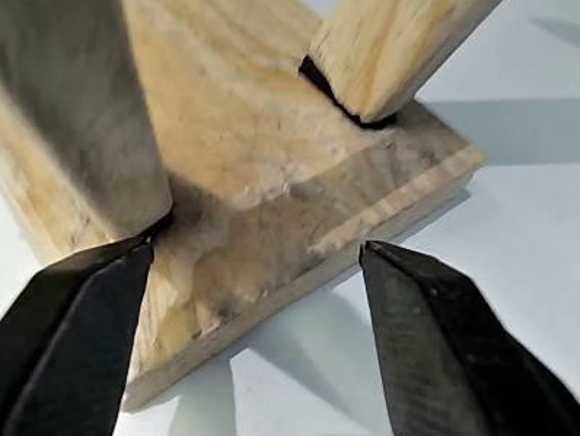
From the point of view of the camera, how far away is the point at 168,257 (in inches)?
4.68

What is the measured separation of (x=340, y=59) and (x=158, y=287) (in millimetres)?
97

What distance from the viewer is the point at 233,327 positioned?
119 mm

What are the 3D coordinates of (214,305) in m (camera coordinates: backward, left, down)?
(-0.115, 0.020, 0.023)

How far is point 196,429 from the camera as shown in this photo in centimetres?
11.2

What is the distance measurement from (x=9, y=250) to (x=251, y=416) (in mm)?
86

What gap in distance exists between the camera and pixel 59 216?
0.405 feet

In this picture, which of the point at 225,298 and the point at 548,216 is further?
the point at 548,216

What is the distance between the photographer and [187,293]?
0.115 m

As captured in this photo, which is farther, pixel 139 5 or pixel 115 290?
pixel 139 5

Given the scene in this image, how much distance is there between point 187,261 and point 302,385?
0.158 feet

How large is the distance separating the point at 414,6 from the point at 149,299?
10.9 cm

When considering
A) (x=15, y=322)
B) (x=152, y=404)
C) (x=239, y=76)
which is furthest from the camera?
(x=239, y=76)

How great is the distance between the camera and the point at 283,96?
15.7 centimetres

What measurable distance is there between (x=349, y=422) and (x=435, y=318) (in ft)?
0.230

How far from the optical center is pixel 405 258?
85 mm

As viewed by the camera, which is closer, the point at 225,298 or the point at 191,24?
the point at 225,298

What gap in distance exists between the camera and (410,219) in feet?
0.502

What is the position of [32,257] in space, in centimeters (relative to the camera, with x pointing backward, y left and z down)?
(-12.7, 7.6, 1.2)

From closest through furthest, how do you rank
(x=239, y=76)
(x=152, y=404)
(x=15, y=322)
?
(x=15, y=322) < (x=152, y=404) < (x=239, y=76)

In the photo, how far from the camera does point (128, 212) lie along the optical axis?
109mm

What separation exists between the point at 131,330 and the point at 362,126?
107mm

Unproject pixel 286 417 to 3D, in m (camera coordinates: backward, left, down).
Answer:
(-0.119, 0.001, 0.055)
